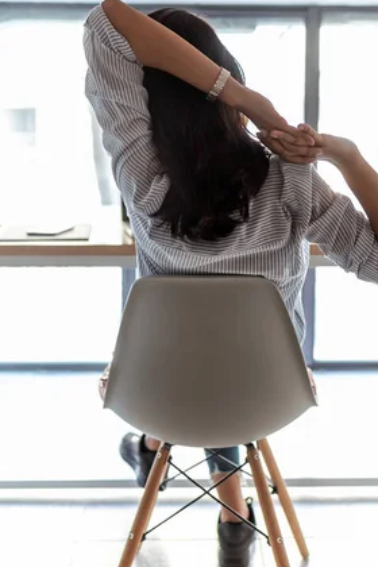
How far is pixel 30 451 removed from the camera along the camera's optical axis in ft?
9.56

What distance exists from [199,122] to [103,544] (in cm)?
119

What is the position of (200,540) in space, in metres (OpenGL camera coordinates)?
(0.03, -0.67, -2.26)

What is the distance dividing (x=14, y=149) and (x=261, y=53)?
118 centimetres

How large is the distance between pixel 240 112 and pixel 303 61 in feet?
7.90

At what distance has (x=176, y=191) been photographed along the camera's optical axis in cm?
158

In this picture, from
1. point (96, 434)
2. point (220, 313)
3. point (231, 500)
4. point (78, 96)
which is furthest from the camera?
point (78, 96)

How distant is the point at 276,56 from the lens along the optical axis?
389 cm

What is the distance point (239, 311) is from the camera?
154cm

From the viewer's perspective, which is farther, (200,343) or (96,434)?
(96,434)

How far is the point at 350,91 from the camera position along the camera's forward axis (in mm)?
3958

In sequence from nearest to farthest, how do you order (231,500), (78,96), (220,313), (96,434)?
(220,313)
(231,500)
(96,434)
(78,96)

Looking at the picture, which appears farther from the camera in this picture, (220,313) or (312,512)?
(312,512)

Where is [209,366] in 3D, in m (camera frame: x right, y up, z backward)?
(0.04, -0.15, -1.59)

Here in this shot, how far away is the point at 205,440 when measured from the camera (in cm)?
168

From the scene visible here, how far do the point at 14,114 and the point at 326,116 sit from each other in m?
1.40

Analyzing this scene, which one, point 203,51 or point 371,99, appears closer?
point 203,51

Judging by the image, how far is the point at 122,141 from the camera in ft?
5.31

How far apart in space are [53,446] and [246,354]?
5.10 feet

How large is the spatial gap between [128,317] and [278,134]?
0.42 metres

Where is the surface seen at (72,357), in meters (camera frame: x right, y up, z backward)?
(-0.55, -0.35, -4.15)

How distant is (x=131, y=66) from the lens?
163 cm

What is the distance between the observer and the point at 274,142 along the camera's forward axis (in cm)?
157
